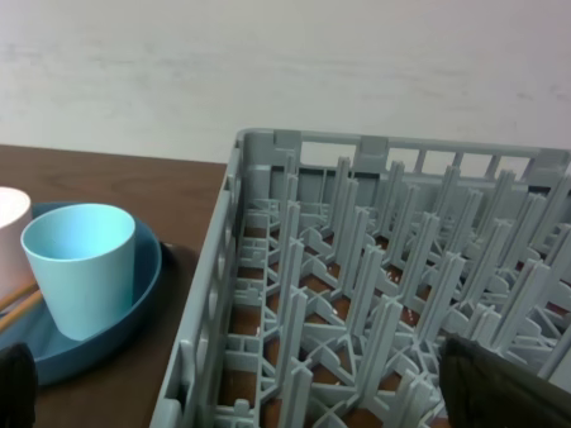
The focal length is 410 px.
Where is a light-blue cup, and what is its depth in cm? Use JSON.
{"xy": [79, 238], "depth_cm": 31.4}
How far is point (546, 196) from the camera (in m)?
0.419
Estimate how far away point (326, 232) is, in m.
0.438
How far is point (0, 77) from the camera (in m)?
0.602
